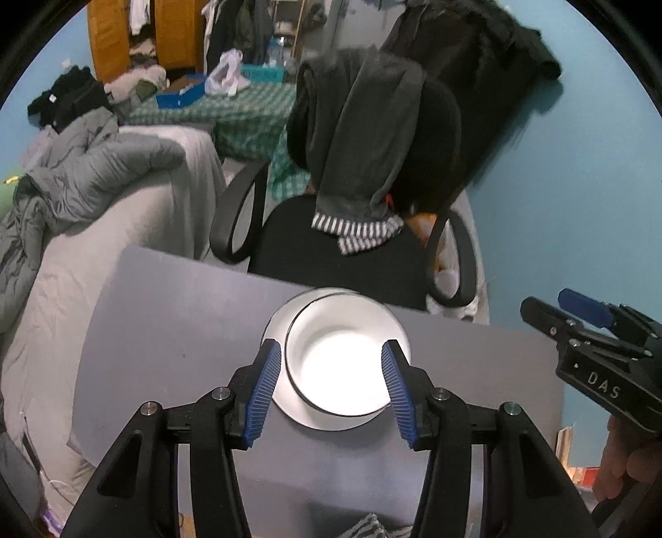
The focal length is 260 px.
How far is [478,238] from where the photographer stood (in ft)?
2.828

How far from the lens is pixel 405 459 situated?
280 millimetres

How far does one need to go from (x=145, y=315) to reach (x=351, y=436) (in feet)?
1.090

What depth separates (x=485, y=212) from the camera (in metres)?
0.830

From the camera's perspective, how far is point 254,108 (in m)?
1.074

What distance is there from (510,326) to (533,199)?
1.305 ft

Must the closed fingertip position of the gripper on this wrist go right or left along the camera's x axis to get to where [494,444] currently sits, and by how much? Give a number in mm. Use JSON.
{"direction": "right", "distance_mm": 59}

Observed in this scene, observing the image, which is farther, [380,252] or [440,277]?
[440,277]

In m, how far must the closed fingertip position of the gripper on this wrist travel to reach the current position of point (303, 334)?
0.110

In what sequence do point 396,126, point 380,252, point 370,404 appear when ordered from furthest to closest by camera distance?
point 380,252 > point 396,126 > point 370,404

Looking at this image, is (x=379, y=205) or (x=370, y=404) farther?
(x=379, y=205)

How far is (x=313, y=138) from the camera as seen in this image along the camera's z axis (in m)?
0.557

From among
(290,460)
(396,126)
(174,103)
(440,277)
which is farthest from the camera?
(174,103)

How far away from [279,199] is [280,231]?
0.715 meters

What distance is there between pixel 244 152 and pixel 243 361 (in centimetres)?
135.3

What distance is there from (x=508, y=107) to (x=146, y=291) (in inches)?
44.08

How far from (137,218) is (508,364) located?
1.038 meters

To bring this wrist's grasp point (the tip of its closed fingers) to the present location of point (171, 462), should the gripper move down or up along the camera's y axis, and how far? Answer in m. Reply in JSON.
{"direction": "down", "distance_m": 0.029}

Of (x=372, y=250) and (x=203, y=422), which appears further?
(x=372, y=250)

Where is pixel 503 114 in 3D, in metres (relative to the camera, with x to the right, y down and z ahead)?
(0.616, -0.584, 0.606)

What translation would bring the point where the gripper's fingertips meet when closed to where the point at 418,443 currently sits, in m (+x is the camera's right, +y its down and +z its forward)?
(0.030, 0.020, -0.062)

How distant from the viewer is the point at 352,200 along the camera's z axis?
69.2 cm

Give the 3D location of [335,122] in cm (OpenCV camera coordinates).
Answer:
(1.3, -37.6, 53.0)

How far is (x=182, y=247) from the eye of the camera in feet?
2.880

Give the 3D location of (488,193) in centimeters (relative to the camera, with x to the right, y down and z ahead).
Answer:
(61.2, -33.2, 81.3)

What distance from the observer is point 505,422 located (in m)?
0.063

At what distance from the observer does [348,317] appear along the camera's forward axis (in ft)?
0.832
